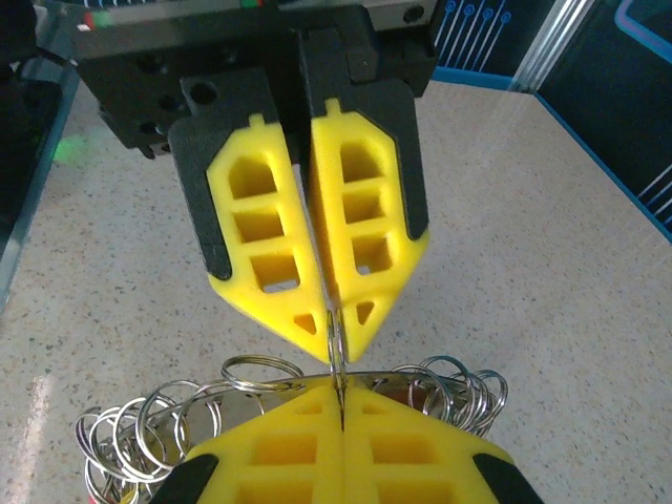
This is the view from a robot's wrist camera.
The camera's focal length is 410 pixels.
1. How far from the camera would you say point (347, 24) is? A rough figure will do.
10 centimetres
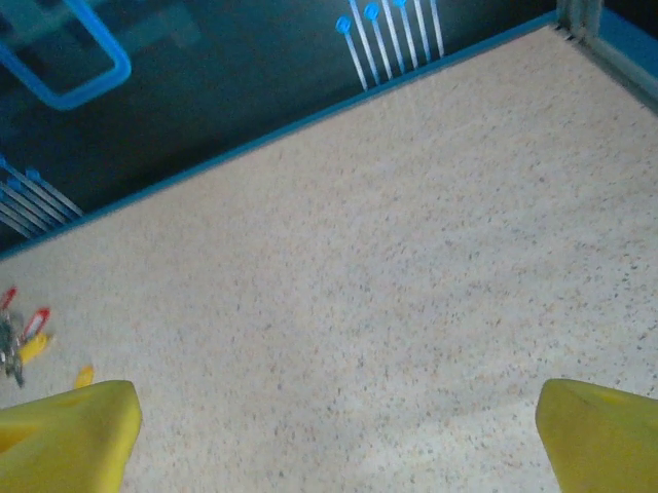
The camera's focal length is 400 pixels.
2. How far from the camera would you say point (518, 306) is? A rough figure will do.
31 centimetres
